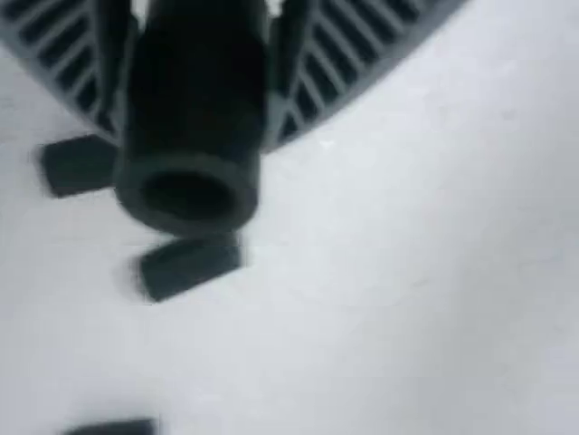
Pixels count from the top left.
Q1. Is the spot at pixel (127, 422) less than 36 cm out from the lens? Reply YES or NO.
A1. YES.

